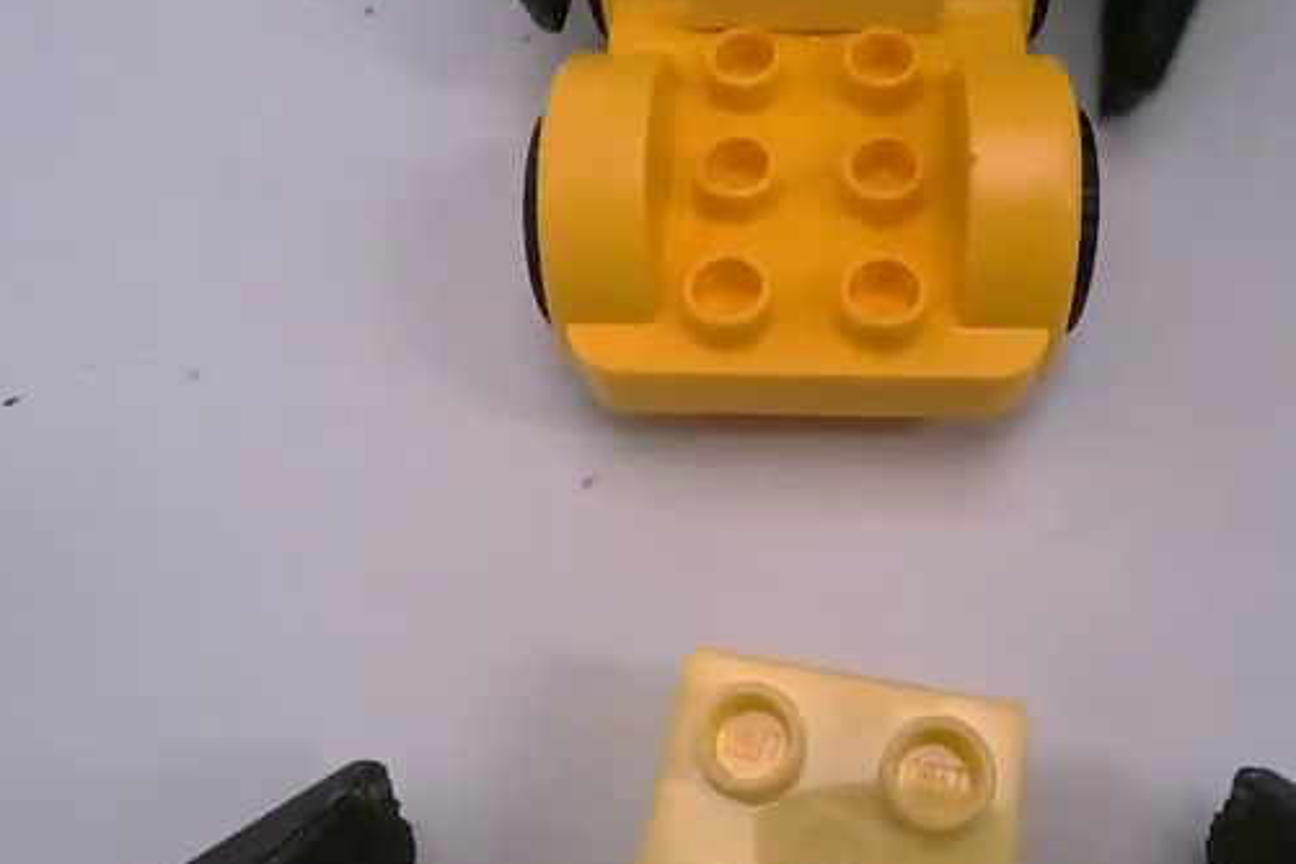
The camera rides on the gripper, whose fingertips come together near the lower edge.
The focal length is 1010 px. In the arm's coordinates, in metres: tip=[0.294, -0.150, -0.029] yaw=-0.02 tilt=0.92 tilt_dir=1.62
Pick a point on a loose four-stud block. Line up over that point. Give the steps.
Loose four-stud block: pixel (834, 849)
Going straight down, the gripper lands at: (805, 823)
Gap right in the picture: about 0.003 m
Gap up in the picture: about -0.004 m
Picture right, in the arm's axes = (cos(yaw), sin(yaw)) = (cos(-0.02), sin(-0.02)) = (1.000, -0.020)
Picture up, in the arm's axes = (-sin(yaw), cos(yaw)) = (0.020, 1.000)
Move = gap right * picture right + gap up * picture up = 0.003 * (1.000, -0.020) + (-0.004) * (0.020, 1.000) = (0.003, -0.004) m
Goal = tip + move = (0.294, -0.150) + (0.003, -0.004) = (0.297, -0.154) m
Distance to move = sqrt(0.003^2 + (-0.004)^2) = 0.005 m
Lined up before moving (within 0.02 m)? 0.005 < 0.02, so yes
